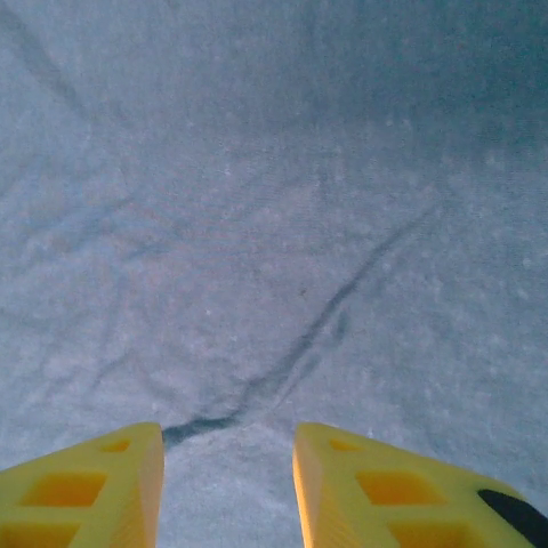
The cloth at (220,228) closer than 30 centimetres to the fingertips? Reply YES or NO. YES
